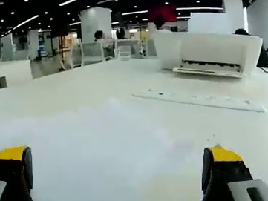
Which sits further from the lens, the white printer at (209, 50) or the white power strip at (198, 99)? The white printer
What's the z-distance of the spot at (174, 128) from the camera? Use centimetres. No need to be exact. 22 cm
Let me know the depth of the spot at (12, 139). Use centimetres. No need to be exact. 17 cm
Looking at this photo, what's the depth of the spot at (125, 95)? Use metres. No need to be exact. 0.35 m
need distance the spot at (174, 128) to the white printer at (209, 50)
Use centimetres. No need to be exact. 42 cm
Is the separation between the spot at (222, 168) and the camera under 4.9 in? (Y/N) Y
